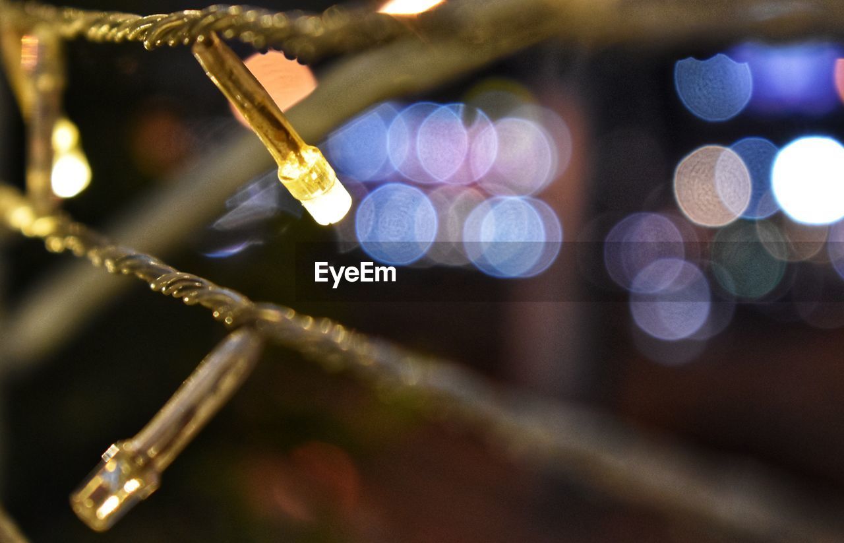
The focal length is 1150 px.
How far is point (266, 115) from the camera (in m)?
0.122
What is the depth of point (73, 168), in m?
0.183
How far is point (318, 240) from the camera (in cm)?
15.8
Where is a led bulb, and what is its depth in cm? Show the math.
Position in the image: (165, 434)
Edge pixels: (84, 520), (258, 334)
Size in the image = √((258 − 84)² + (520 − 334)²) = 255 px
Physical size ≈ 2.8 cm
Depth = focal length × physical size ÷ size in the image = 1150 × 2.8 ÷ 255 = 12.6 cm
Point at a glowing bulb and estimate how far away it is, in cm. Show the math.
Position in the image: (276, 133)
Edge pixels: (204, 39), (342, 218)
Size in the image = √((342 − 204)² + (218 − 39)²) = 226 px
Physical size ≈ 2.4 cm
Depth = focal length × physical size ÷ size in the image = 1150 × 2.4 ÷ 226 = 12.2 cm
